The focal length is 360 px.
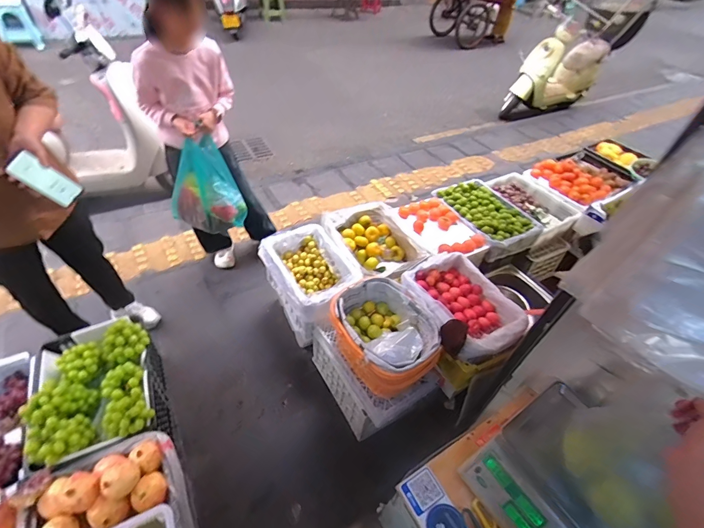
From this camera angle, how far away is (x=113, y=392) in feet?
3.919

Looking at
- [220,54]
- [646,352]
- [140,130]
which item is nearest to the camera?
[646,352]

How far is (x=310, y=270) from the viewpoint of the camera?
162.7cm

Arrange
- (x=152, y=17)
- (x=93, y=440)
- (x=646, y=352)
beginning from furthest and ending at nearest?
(x=152, y=17), (x=93, y=440), (x=646, y=352)

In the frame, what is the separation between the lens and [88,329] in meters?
1.404

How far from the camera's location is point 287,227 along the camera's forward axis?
2.324 meters

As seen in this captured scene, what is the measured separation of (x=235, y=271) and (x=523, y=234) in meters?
1.527

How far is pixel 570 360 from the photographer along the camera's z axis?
34.74 inches

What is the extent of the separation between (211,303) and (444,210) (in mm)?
1280

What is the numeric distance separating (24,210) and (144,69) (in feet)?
2.304

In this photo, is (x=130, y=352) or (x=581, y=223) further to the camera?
(x=581, y=223)

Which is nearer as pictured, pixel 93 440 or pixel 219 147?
pixel 93 440

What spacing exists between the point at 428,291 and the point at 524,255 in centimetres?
99.5

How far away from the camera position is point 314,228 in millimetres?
1682

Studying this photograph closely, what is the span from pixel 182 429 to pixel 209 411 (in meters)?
0.112

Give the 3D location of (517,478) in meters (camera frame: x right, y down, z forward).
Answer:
(0.355, 0.460, 0.774)

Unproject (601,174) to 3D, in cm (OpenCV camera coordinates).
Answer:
(155.0, -55.8, 224.2)

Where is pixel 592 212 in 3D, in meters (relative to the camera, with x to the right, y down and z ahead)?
(1.263, -0.272, 1.890)

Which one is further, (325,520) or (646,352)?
(325,520)

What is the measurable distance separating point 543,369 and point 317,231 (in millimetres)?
1074

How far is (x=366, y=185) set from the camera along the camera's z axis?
268.5 centimetres

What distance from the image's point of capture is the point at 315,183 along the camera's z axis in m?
2.728

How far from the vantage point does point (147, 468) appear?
106.9cm
